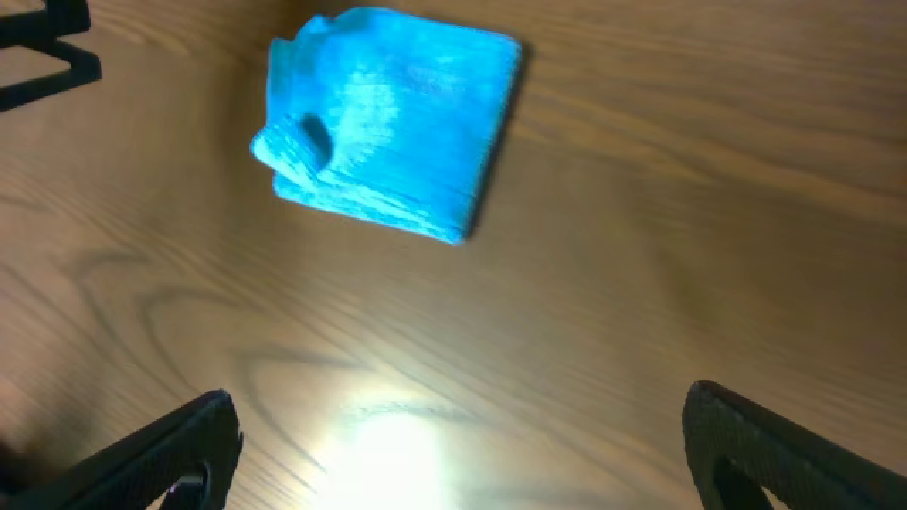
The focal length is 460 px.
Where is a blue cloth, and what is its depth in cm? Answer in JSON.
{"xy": [391, 80], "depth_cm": 29.6}
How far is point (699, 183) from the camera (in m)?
0.27
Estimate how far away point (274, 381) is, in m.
0.32
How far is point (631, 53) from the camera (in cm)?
29.9
